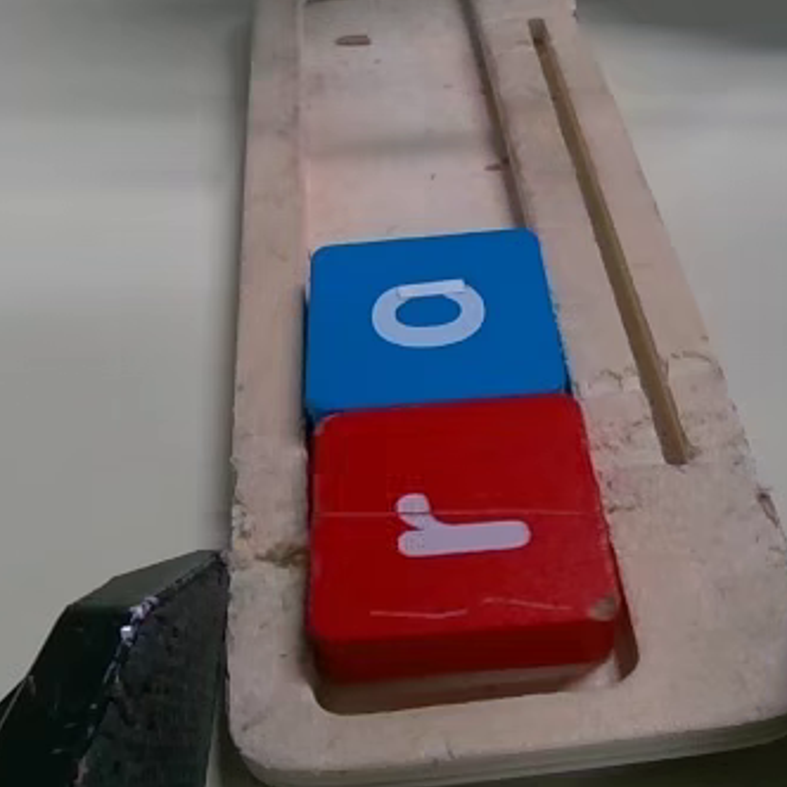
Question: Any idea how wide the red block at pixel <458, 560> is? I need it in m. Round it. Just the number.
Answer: 0.03

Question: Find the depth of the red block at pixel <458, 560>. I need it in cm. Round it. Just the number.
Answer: 9

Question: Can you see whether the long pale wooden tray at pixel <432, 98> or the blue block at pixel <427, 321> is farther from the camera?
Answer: long pale wooden tray

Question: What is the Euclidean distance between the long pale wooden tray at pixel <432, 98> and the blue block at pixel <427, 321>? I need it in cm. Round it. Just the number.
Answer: 7

